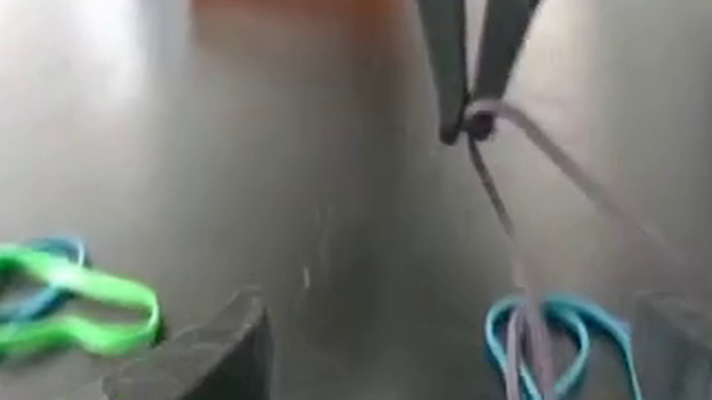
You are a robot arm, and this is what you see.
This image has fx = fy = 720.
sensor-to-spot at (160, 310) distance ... 223 mm
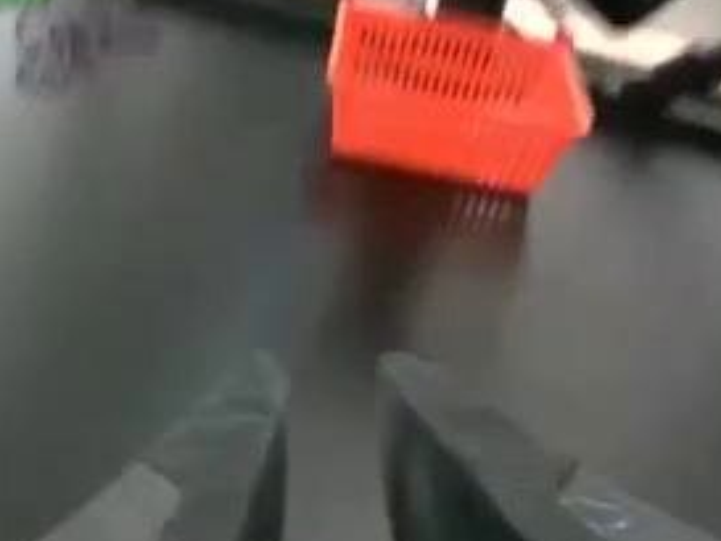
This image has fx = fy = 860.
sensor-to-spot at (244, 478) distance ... 71 mm
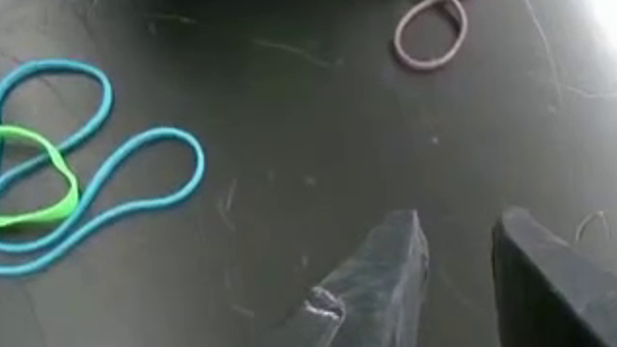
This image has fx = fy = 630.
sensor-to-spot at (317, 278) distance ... 216 mm
